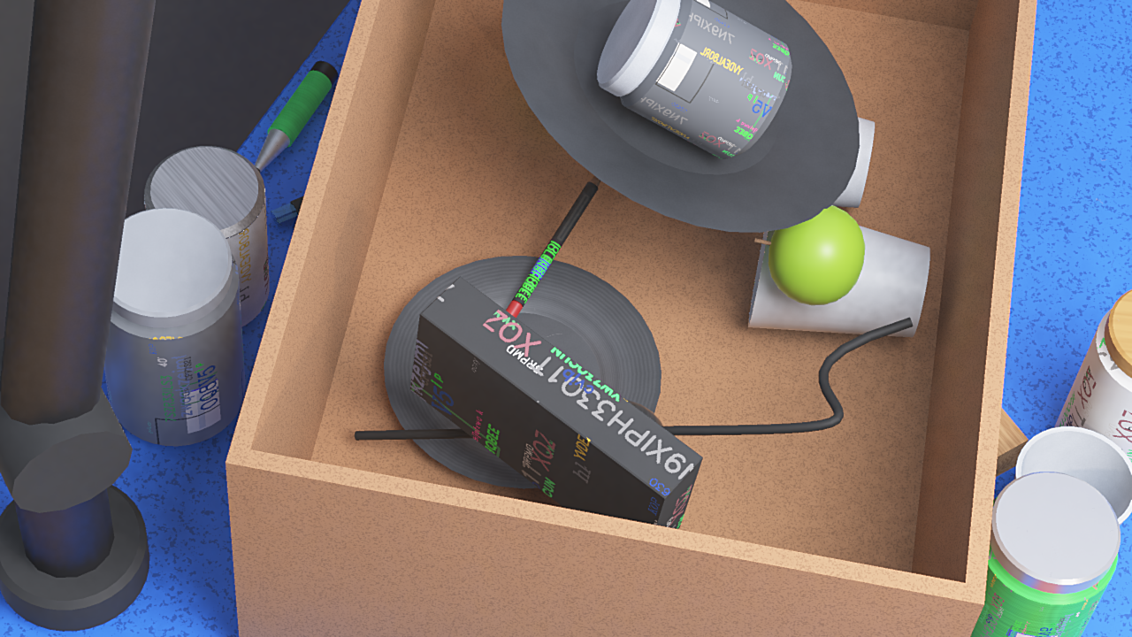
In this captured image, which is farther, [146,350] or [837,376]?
[837,376]

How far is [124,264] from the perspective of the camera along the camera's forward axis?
1.47 m

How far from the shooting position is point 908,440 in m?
1.61

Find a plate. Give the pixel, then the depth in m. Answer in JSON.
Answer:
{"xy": [664, 160], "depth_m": 1.526}

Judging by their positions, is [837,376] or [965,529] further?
[837,376]

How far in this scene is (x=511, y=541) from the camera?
1329 millimetres

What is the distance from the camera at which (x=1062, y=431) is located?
60.43 inches

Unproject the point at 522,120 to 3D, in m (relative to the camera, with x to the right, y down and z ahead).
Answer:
(-0.030, -0.136, 1.735)

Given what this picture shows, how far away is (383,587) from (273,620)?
0.299 feet

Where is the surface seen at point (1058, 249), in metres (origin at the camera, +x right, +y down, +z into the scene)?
(0.334, -0.047, 1.709)

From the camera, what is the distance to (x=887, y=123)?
1757 millimetres

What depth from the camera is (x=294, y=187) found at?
1.69 meters

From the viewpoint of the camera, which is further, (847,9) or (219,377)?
(847,9)

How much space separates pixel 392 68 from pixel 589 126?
0.17 metres

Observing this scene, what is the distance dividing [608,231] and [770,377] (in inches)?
6.03

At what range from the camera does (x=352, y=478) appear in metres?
1.31

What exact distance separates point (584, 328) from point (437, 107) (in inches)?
8.24

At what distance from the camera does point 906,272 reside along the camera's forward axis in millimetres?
1595
